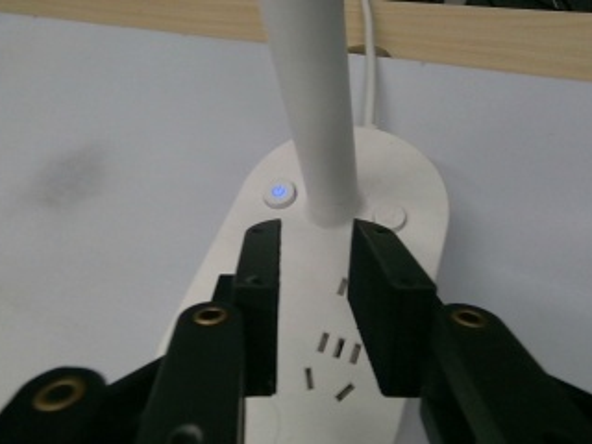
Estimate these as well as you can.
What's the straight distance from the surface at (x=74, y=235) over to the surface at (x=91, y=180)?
4.2 cm or so.
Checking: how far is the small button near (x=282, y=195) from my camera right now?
I'd estimate 18.7 cm.
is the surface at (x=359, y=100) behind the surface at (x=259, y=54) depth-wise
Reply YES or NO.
NO
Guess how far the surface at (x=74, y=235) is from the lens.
Roughly 23.8 cm from the viewpoint.
